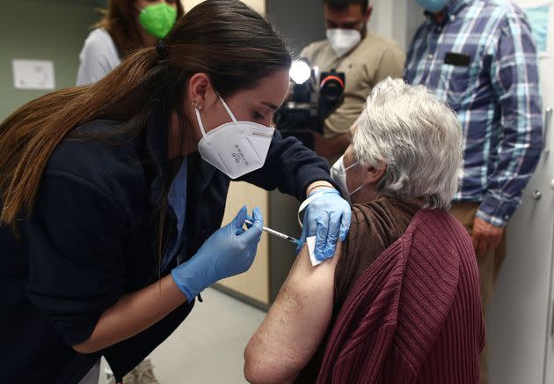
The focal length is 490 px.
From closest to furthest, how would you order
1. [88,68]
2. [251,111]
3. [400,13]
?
[251,111], [88,68], [400,13]

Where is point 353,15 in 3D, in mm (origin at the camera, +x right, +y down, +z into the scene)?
(350, -806, 2240)

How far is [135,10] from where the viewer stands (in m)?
1.89

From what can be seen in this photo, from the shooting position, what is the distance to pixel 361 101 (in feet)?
7.61

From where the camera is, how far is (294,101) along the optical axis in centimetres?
189

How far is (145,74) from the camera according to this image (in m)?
0.92

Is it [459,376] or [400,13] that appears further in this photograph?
[400,13]

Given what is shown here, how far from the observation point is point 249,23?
0.93 metres

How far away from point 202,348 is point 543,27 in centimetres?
203

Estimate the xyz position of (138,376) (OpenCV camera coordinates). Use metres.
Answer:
(-0.57, 0.76, 2.00)

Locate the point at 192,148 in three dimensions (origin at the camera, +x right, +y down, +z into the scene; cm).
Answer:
(-19, -10, 107)

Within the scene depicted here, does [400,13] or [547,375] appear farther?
[400,13]

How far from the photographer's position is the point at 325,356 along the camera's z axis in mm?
909

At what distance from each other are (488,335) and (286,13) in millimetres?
1879

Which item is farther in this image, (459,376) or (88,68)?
(88,68)

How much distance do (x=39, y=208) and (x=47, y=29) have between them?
3.55 m

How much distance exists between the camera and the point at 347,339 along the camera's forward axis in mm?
910

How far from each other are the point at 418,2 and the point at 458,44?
0.80ft

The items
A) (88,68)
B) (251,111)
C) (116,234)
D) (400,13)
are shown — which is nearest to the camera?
(116,234)

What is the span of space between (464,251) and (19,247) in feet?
2.89

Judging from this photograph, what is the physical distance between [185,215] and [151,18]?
1090 millimetres

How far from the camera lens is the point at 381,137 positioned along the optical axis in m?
1.11

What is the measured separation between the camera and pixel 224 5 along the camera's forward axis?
922mm
